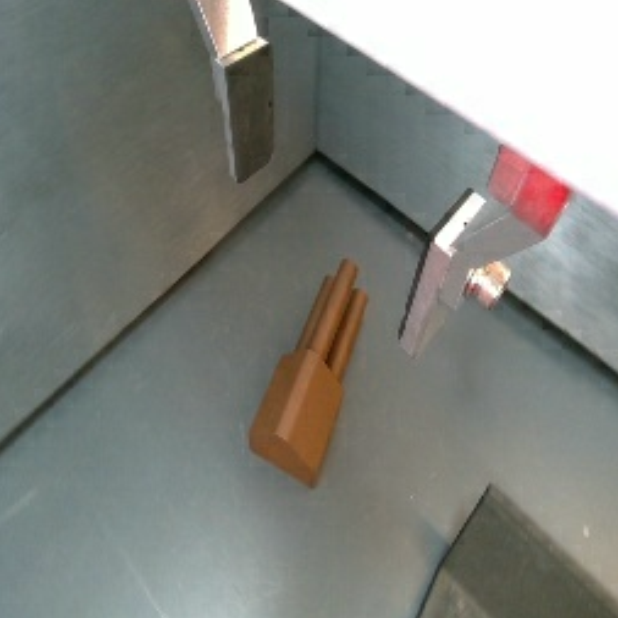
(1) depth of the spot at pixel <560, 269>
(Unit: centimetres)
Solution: 25.6 centimetres
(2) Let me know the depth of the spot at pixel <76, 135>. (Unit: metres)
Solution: 0.221 metres
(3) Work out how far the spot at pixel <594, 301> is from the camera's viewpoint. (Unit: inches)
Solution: 9.8 inches
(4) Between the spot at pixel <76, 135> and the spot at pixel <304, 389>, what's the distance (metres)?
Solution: 0.174 metres
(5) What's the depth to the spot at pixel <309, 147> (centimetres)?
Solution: 32.5 centimetres
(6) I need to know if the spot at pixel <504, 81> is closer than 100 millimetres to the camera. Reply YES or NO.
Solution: YES
